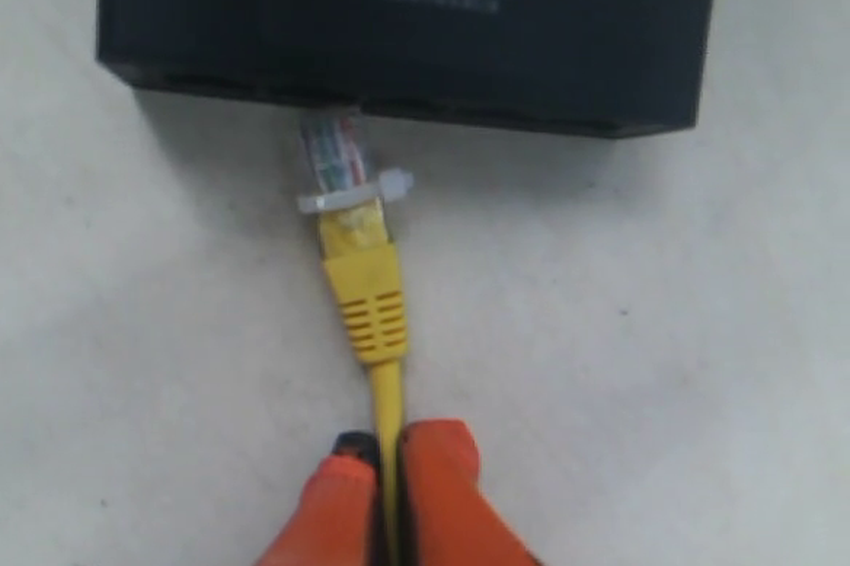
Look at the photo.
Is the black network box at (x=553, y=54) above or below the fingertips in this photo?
Above
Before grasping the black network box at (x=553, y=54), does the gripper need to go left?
Nope
